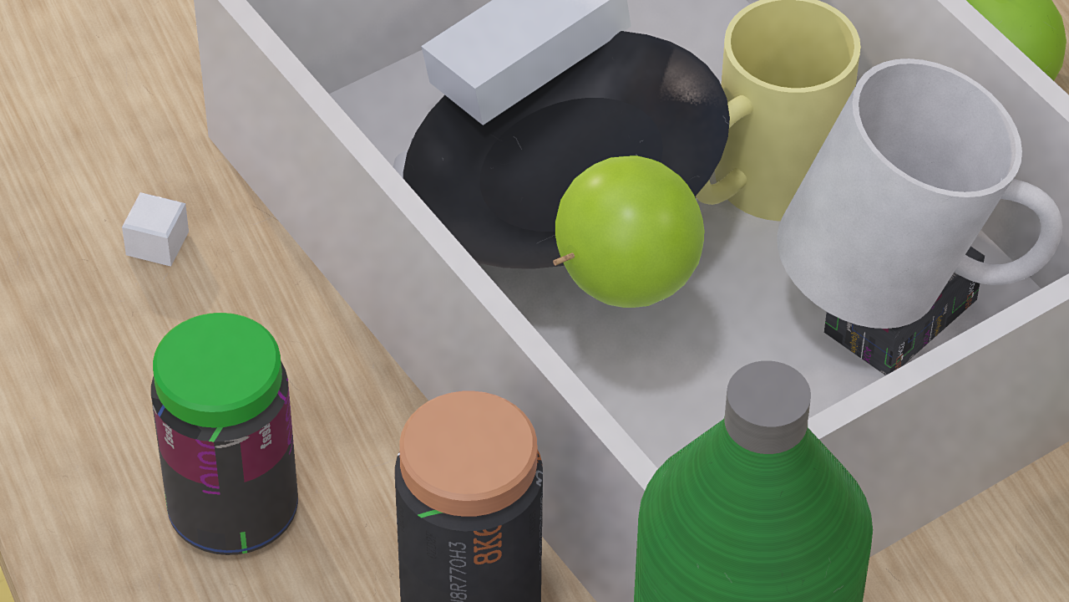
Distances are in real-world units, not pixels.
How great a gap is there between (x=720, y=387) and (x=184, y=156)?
309mm

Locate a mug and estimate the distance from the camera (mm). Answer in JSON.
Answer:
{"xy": [777, 115], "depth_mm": 1517}

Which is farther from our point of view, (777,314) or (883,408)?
(777,314)

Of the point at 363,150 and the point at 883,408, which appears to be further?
the point at 363,150

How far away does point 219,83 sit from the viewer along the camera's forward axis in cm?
156.1

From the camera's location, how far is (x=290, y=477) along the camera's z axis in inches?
56.19

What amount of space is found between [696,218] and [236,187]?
0.946 ft

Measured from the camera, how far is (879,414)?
1.357 m

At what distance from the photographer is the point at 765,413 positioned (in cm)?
110.6

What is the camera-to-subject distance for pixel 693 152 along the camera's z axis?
4.924ft

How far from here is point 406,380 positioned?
4.959 ft

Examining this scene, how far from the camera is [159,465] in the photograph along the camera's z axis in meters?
1.478

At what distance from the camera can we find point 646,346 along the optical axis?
152.2cm

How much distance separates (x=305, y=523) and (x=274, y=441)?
0.077 m

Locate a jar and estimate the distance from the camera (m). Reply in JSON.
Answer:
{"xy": [469, 502], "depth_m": 1.295}

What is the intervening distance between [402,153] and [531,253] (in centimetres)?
12.5

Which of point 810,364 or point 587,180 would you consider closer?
point 587,180

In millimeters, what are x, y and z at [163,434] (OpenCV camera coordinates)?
(-165, 59, 1388)

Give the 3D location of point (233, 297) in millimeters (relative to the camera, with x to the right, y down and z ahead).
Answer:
(-149, -2, 1545)
